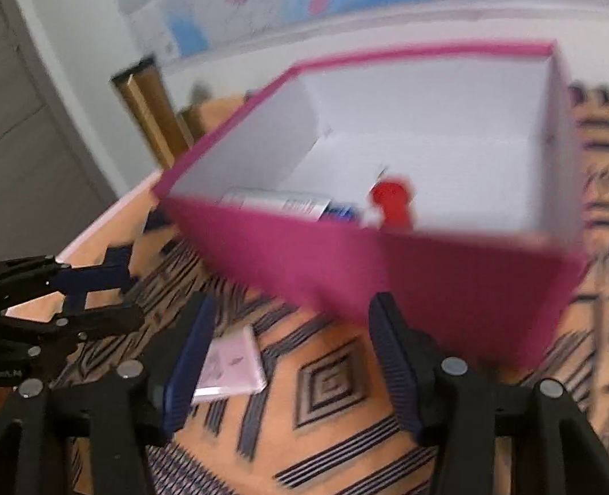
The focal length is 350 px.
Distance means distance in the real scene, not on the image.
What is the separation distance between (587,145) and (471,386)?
320mm

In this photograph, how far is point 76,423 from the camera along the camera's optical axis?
63 mm

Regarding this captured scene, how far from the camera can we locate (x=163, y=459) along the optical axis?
7.74 inches

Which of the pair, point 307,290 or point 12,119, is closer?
point 307,290

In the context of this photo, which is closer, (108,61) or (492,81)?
(492,81)

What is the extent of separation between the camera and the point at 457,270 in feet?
0.45

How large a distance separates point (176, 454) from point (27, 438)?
7.25 inches

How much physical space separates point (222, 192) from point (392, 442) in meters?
0.26

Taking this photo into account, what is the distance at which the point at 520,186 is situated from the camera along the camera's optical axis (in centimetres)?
25.9

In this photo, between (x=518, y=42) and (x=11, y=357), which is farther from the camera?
(x=518, y=42)

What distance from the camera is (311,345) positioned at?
238mm

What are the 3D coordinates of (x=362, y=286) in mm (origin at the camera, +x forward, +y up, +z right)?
(187, -21, 31)

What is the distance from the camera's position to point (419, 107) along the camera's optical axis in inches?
13.14

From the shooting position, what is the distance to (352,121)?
1.297 feet

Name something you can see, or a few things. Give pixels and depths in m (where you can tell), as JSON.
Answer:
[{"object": "white-and-blue packet", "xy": [286, 203]}, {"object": "box", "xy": [419, 288], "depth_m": 0.161}]

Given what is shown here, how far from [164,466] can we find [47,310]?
0.998 feet

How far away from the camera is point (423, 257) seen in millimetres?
143

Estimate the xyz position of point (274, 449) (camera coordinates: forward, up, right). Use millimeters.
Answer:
(188, -123, -16)
